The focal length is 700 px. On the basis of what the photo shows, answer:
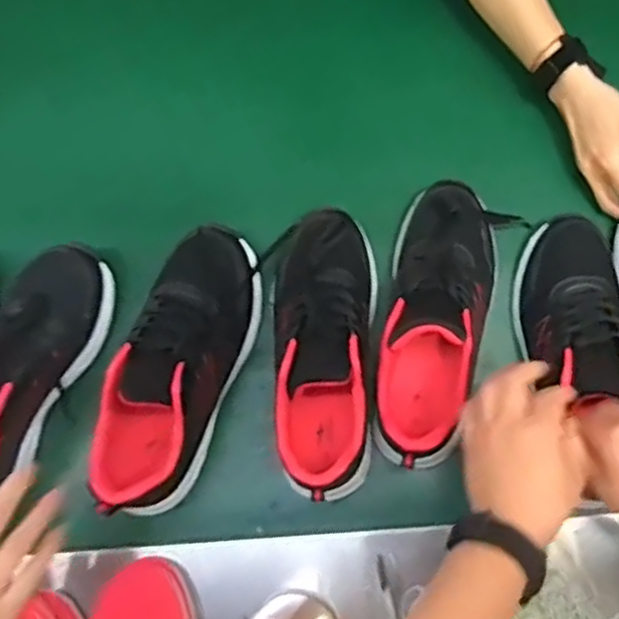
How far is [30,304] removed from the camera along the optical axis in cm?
66.8

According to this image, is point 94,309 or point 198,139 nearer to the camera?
point 94,309

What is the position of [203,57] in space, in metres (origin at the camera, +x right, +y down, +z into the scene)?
(-0.125, -0.310, 0.867)

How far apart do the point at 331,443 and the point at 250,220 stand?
34.9 centimetres

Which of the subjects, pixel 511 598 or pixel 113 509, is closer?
pixel 511 598

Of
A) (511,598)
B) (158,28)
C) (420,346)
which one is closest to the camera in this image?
(511,598)

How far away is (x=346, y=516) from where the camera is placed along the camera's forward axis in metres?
0.717

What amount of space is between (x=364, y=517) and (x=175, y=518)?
0.186 meters

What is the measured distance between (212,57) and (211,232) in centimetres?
30.6

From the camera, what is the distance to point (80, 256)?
697mm

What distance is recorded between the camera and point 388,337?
1.940 ft

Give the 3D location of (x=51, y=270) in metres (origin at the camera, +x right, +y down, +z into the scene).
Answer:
(-0.234, -0.038, 0.685)

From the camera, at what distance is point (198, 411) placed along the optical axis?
24.68 inches

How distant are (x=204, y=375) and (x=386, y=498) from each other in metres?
0.247

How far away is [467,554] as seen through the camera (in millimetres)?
434

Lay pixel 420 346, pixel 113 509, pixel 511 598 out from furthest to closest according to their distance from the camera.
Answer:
pixel 420 346, pixel 113 509, pixel 511 598

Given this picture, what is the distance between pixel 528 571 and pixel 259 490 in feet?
1.092

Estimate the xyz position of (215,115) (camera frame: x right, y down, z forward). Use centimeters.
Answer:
(-11.2, -24.2, 87.9)

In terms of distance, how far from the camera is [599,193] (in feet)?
2.133

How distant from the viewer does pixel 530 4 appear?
640mm

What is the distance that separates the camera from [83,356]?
676 millimetres

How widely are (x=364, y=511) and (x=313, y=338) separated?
0.224 meters

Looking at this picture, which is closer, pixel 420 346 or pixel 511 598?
pixel 511 598
